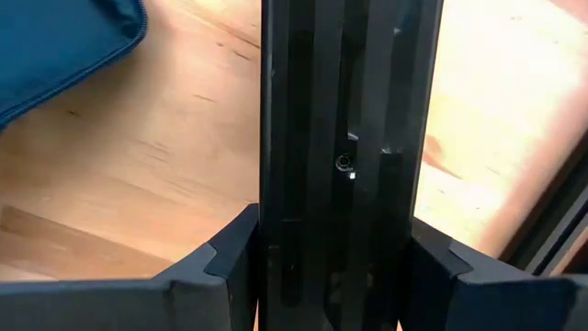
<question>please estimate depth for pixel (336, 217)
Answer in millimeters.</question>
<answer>74 mm or so.</answer>
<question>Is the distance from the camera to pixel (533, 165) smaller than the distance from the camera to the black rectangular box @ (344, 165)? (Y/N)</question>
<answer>N.</answer>
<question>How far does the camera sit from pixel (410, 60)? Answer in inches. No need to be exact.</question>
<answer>That's 3 in.</answer>
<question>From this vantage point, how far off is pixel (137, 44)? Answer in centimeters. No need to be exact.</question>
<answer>It's roughly 17 cm from the lens.</answer>
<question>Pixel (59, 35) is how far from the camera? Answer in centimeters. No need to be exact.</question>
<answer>It's roughly 16 cm from the lens.</answer>
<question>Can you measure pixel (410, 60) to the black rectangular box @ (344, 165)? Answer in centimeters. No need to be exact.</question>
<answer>About 3 cm, straight-line.</answer>
